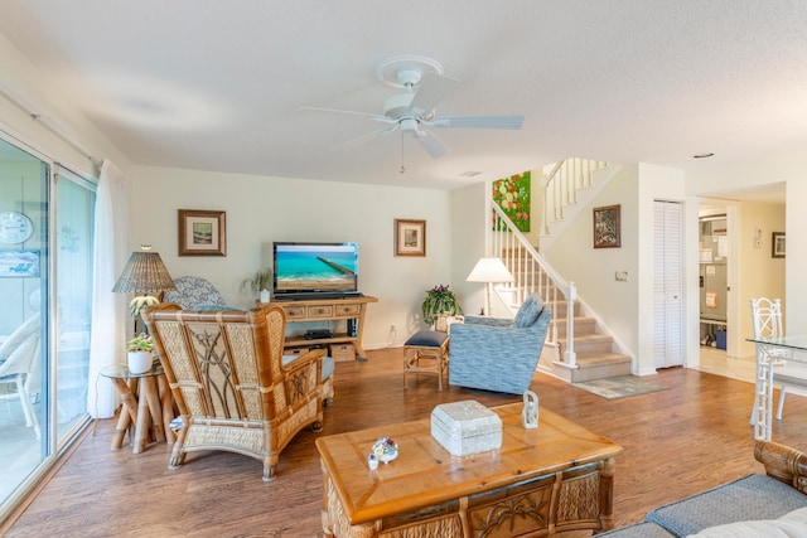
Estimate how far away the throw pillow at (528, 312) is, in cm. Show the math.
Edge pixels: (538, 293), (516, 327)
Actual size ≈ 37.7 cm
Size in the image = √((538 - 516)² + (327 - 293)²) = 40 px
Focal length ≈ 410 px
Depth = focal length × actual size / size in the image = 410 × 37.7 / 40 = 386.4 cm
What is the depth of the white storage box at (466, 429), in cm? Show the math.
Edge pixels: (430, 428), (502, 428)
Actual size ≈ 31.5 cm
Size in the image = 502 - 430 = 72 px
Depth = focal length × actual size / size in the image = 410 × 31.5 / 72 = 179.4 cm
